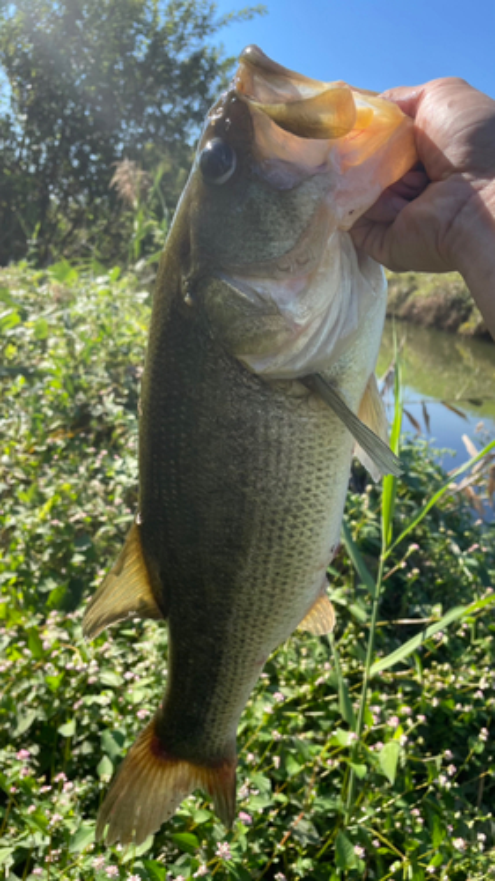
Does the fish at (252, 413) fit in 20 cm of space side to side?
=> yes
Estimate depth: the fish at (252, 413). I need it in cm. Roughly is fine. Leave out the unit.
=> 40
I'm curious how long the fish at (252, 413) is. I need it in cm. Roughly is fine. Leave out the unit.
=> 39
